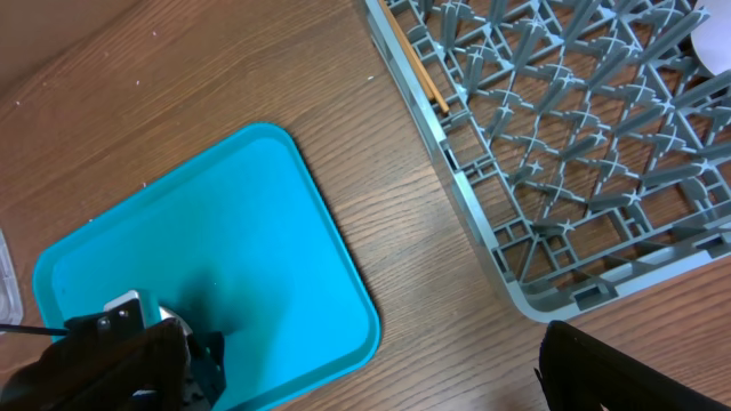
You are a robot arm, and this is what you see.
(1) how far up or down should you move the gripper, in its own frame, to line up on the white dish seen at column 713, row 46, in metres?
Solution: up: 0.063 metres
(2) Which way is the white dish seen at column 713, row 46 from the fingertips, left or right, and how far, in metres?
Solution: right: 0.288 metres
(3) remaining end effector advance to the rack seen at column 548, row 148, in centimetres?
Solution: about 28.6 centimetres
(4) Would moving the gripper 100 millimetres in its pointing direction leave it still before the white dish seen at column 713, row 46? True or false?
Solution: true
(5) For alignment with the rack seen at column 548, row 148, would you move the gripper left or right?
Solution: right
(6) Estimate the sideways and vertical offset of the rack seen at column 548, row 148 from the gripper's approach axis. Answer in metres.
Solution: right: 0.184 metres, down: 0.031 metres
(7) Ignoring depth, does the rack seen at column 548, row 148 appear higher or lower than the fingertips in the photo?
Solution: higher
